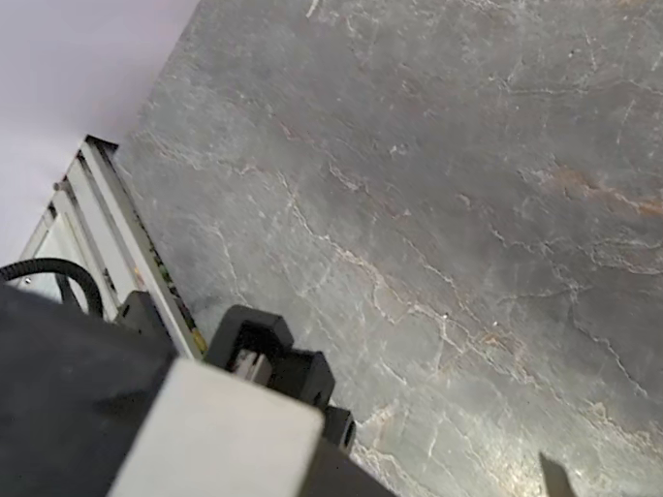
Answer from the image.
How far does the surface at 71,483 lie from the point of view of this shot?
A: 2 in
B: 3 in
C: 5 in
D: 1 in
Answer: B
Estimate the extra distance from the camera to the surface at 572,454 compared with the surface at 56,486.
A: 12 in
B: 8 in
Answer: B
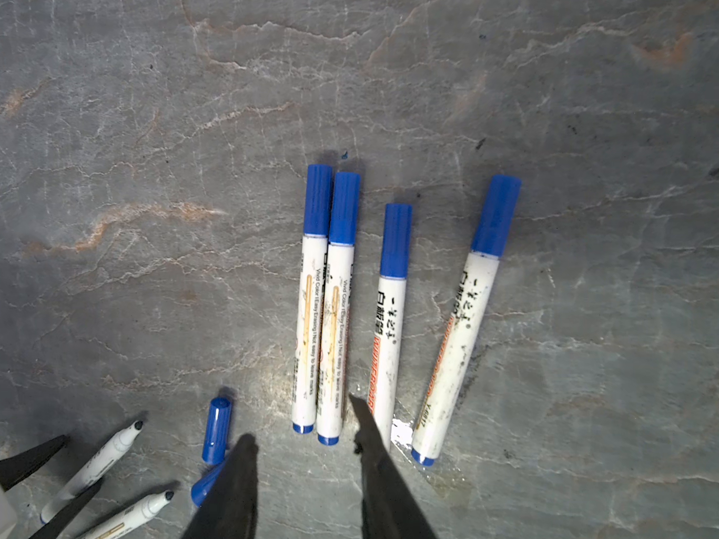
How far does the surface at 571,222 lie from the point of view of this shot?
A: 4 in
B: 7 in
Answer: B
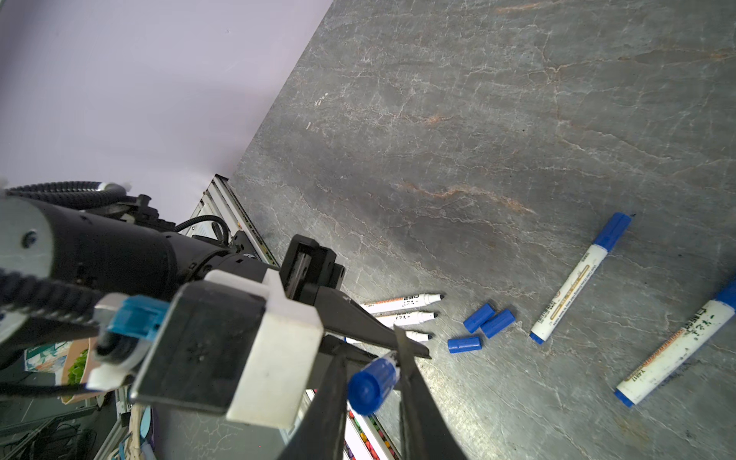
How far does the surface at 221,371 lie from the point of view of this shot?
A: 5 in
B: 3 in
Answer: B
